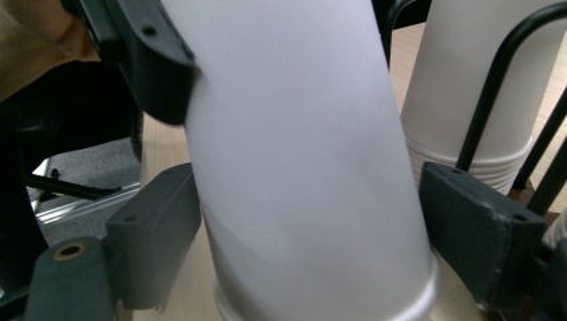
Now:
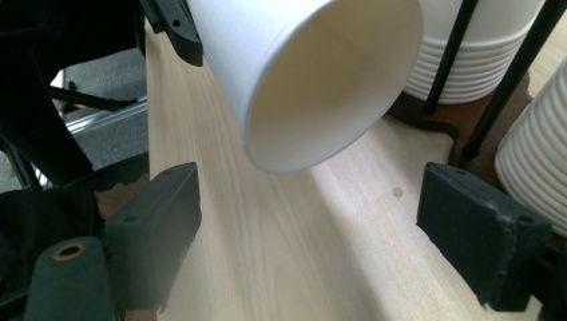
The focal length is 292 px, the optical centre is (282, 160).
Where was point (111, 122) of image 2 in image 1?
[89, 211]
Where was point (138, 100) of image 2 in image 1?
[122, 189]
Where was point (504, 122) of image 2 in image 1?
hidden
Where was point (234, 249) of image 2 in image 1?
out of view
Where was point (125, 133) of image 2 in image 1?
[103, 223]
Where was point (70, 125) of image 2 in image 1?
[43, 214]
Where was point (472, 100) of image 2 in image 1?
hidden
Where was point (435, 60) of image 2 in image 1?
hidden
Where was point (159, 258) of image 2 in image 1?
on the gripper
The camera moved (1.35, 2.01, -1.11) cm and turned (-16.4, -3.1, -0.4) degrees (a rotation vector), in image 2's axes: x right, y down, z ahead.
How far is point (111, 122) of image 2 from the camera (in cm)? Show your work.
In image 1: (89, 211)
Lens distortion: small
Corrected for the turn = (89, 211) rotated by (16.4, 3.1, 0.4) degrees = (112, 125)
Parallax in y = 125 - 122 = 3 px, too small to triangulate
Estimated depth ≈ 122.1 cm
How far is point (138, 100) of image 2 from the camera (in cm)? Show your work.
In image 1: (122, 189)
Lens distortion: small
Corrected for the turn = (122, 189) rotated by (16.4, 3.1, 0.4) degrees = (140, 104)
Parallax in y = 104 - 100 = 4 px, too small to triangulate
Estimated depth ≈ 125.4 cm
